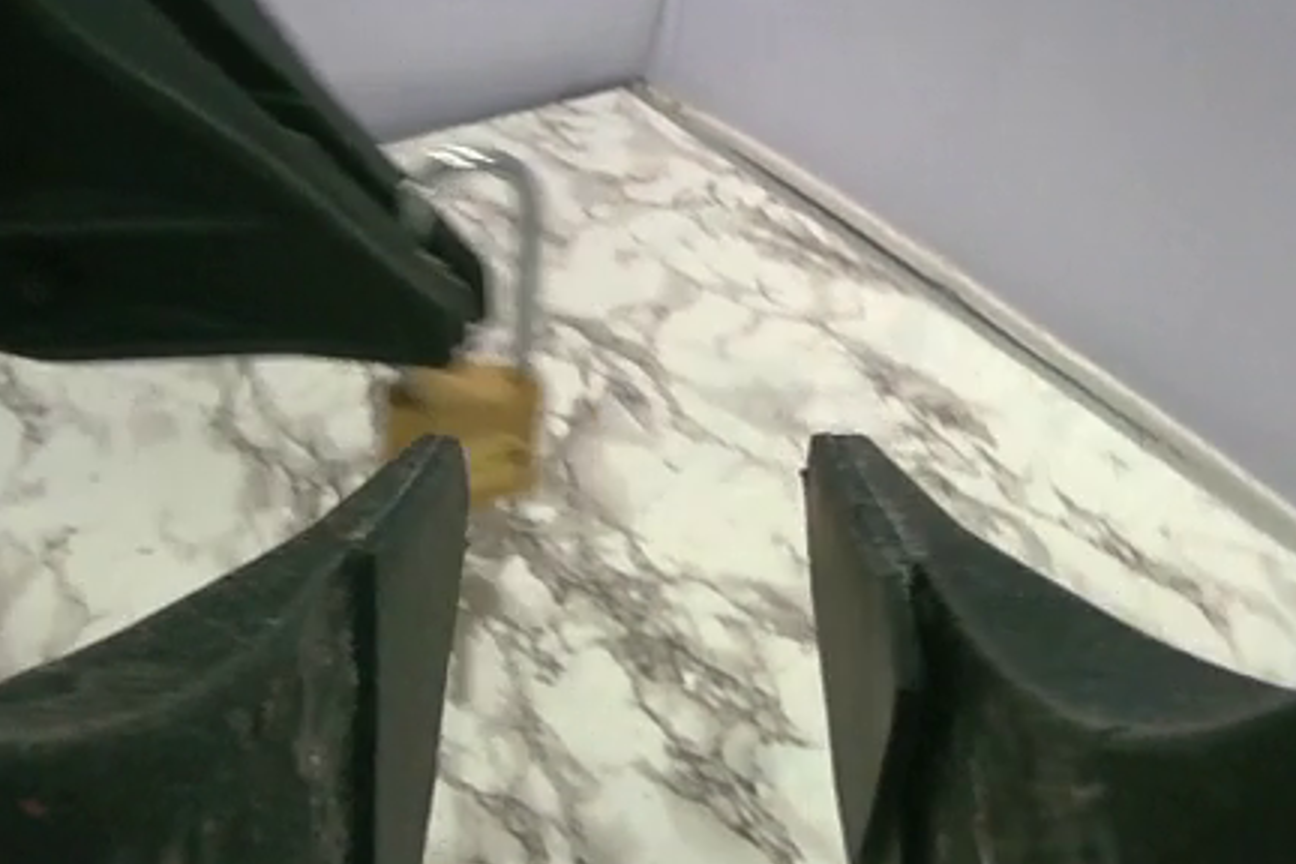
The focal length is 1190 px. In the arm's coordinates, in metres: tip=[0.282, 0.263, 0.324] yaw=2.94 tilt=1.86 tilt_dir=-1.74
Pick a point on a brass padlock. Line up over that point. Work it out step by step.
Brass padlock: at (478, 400)
Going straight down, the gripper lands: below the picture
Offset right in the picture ≈ -0.026 m
Offset up in the picture ≈ 0.053 m
Picture right, in the arm's axes = (cos(yaw), sin(yaw)) = (cos(2.94), sin(2.94)) = (-0.980, 0.200)
Picture up, in the arm's axes = (-sin(yaw), cos(yaw)) = (-0.200, -0.980)
Move = offset right * picture right + offset up * picture up = -0.026 * (-0.980, 0.200) + 0.053 * (-0.200, -0.980) = (0.015, -0.057) m
New position = tip + move = (0.282, 0.263) + (0.015, -0.057) = (0.297, 0.206) m
Distance to move = sqrt(0.015^2 + (-0.057)^2) = 0.059 m
Lined up before moving (within 0.02 m)? 0.059 >= 0.02, so no
